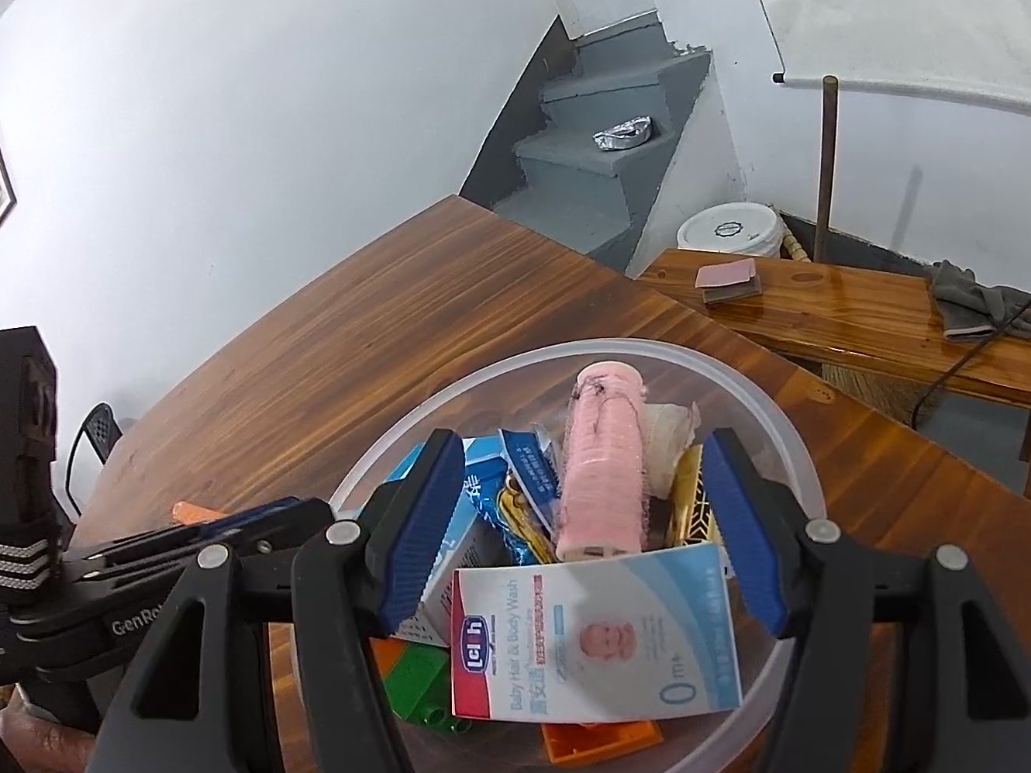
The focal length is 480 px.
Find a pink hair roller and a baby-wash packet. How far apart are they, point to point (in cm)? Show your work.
Pink hair roller: pixel (601, 519), depth ~ 12.6 cm
Baby-wash packet: pixel (627, 638), depth ~ 9.7 cm
Offset across the image ~ 2.2 cm
Depth offset = 12.6 - 9.7 = 2.9 cm
Distance = sqrt(offset across the image**2 + depth offset**2) = sqrt(2.2**2 + 2.9**2) = 3.6 cm
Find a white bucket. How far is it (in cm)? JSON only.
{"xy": [735, 229], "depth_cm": 125.8}
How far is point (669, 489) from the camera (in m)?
0.17
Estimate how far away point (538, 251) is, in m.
0.46
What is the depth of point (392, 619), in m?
0.07
